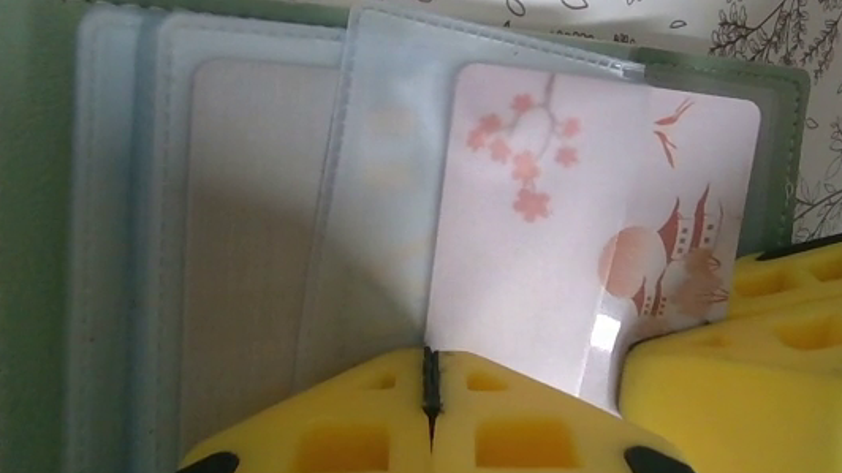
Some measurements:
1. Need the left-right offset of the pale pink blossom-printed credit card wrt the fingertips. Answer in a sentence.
The horizontal offset in the image from the tool tip to the pale pink blossom-printed credit card is 2.6 cm to the right.
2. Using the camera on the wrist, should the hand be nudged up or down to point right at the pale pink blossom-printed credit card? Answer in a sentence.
In the gripper's camera frame, the direction toward the pale pink blossom-printed credit card is up.
